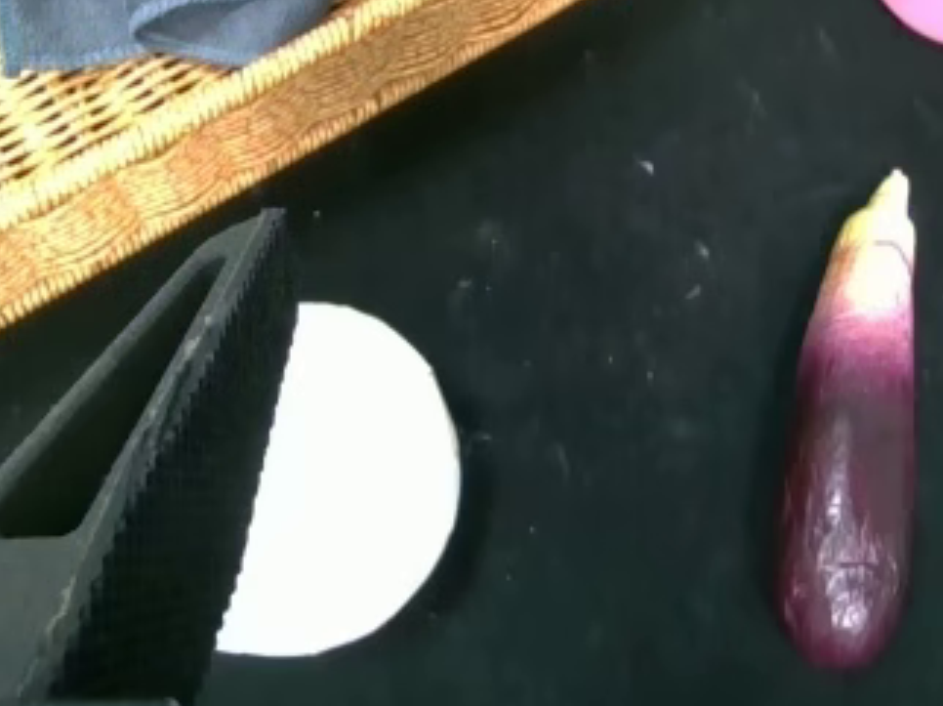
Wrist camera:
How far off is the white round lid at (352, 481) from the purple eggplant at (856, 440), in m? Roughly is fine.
0.15 meters.
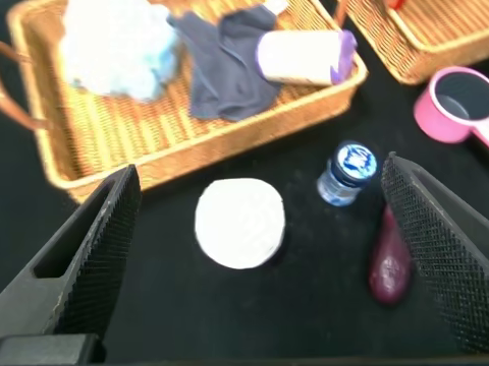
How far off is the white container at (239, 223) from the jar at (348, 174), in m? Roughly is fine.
0.13 meters.
